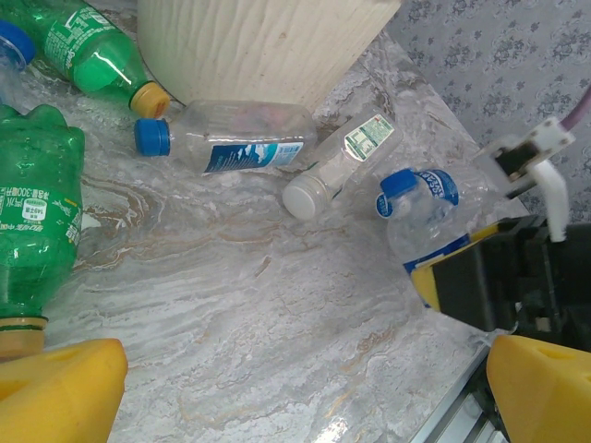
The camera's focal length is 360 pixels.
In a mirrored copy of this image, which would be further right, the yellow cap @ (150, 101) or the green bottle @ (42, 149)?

the green bottle

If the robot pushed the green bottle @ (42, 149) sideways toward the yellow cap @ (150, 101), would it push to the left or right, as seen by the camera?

right

